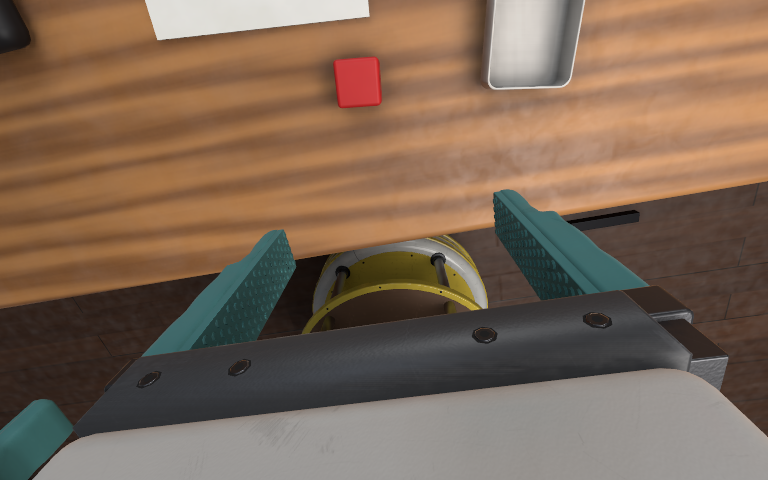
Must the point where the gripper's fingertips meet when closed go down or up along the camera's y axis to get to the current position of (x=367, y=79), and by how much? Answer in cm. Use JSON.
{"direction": "up", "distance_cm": 15.1}

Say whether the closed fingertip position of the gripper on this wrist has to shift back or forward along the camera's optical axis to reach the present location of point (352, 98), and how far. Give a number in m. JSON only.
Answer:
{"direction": "forward", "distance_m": 0.156}

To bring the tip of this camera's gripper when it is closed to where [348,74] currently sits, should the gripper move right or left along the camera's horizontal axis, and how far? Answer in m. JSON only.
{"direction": "left", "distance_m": 0.037}

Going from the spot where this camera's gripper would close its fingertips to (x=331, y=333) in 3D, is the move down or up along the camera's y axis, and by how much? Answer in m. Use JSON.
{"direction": "down", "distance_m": 0.025}

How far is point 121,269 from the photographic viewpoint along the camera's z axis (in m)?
0.475

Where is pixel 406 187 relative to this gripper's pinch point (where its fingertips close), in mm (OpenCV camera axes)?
(24, -59, 230)

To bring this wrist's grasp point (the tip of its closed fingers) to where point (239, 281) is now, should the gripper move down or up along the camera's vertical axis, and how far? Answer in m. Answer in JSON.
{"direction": "down", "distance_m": 0.021}

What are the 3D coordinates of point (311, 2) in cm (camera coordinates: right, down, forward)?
(-7.1, -23.3, 33.9)

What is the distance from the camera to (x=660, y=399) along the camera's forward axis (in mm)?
47

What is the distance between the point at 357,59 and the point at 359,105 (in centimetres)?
4.1

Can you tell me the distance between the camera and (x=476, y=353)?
0.206 feet

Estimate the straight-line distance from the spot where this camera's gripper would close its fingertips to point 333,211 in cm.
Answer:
25.6

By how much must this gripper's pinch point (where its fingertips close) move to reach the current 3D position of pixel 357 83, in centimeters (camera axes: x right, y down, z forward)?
(-2.9, -14.7, 15.0)

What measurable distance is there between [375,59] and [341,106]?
0.054 metres

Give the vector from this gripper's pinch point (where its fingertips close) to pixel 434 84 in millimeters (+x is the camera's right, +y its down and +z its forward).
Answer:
(51, -161, 183)

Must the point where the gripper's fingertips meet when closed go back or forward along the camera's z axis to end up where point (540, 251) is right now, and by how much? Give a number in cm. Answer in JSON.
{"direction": "back", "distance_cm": 6.9}

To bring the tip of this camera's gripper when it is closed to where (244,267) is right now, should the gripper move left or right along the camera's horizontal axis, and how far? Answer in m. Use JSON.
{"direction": "left", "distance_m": 0.062}

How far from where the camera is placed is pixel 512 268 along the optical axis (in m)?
1.293

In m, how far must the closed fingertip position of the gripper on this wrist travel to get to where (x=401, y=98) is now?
0.242

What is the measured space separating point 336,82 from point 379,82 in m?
0.042
